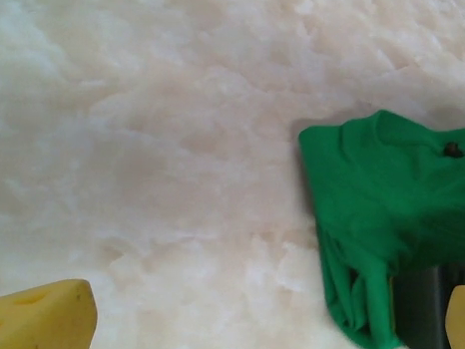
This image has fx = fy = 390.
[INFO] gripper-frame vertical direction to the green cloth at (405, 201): down
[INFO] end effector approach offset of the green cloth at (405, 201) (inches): 6.7
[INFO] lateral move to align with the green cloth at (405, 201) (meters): 0.096 right
